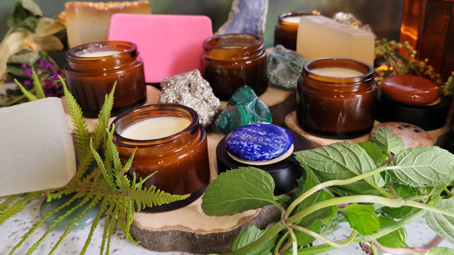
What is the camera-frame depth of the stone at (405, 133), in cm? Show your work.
Edge pixels: (372, 127), (433, 143)
Actual span parallel to the image plane ≈ 4.1 cm
Apparent span = sqrt((433 - 372)^2 + (143 - 127)^2) = 63 px
Focal length ≈ 420 px
Depth = focal length * actual span / apparent span = 420 * 4.1 / 63 = 27.3 cm
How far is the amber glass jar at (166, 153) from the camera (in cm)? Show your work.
Edge pixels: (160, 103), (160, 212)
Actual span parallel to the image plane ≈ 6.5 cm
Apparent span = 212 - 103 = 109 px
Depth = focal length * actual span / apparent span = 420 * 6.5 / 109 = 25.0 cm
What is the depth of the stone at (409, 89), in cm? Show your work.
Edge pixels: (379, 84), (439, 95)
Actual span parallel to the image plane ≈ 4.3 cm
Apparent span = sqrt((439 - 379)^2 + (95 - 84)^2) = 61 px
Depth = focal length * actual span / apparent span = 420 * 4.3 / 61 = 29.6 cm
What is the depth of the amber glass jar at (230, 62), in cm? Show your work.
Edge pixels: (202, 66), (267, 66)
Actual span parallel to the image plane ≈ 5.6 cm
Apparent span = 267 - 202 = 65 px
Depth = focal length * actual span / apparent span = 420 * 5.6 / 65 = 36.2 cm
